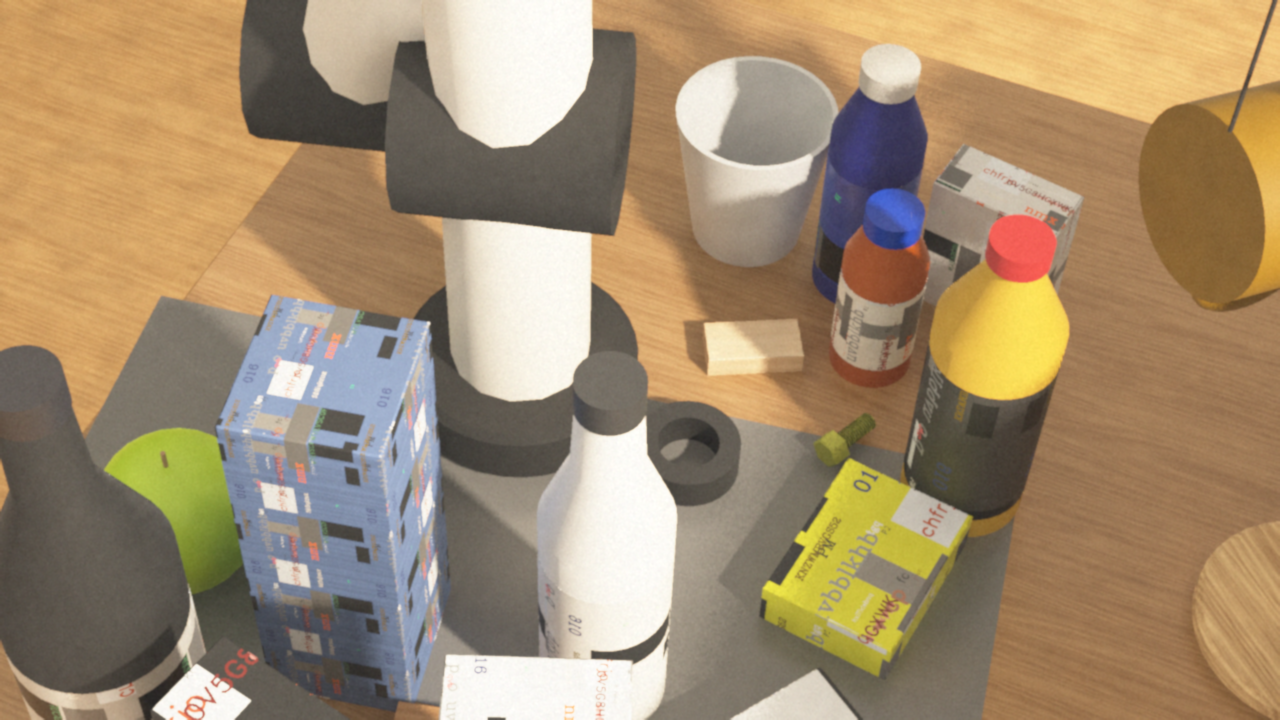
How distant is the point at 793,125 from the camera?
1.164 m

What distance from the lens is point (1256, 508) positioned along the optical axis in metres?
1.073

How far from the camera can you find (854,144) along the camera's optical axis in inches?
41.94

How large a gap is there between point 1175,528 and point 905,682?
0.569 feet

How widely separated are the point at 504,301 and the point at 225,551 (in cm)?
17.8

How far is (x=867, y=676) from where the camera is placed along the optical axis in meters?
1.003

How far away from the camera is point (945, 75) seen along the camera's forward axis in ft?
4.181

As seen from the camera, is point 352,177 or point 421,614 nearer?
point 421,614

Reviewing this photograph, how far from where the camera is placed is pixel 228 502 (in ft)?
3.221

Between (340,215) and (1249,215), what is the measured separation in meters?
0.543

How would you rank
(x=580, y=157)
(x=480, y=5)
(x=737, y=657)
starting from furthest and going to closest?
(x=737, y=657), (x=580, y=157), (x=480, y=5)

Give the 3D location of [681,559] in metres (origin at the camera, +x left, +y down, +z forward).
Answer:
(-0.021, 0.100, 1.043)

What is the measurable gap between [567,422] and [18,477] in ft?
1.179

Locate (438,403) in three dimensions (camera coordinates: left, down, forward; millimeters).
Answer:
(103, 22, 1058)

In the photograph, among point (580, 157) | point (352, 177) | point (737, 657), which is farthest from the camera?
point (352, 177)

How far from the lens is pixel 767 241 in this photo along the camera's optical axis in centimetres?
115.0

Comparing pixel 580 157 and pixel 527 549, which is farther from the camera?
pixel 527 549

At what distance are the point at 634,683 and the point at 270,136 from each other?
330 mm

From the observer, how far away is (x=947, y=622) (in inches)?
40.31

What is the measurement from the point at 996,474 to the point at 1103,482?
0.308 ft

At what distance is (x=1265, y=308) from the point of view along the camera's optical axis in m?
1.161

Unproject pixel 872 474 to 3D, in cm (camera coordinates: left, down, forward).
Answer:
(-11.7, 5.8, 104.6)

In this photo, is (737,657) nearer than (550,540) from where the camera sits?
No
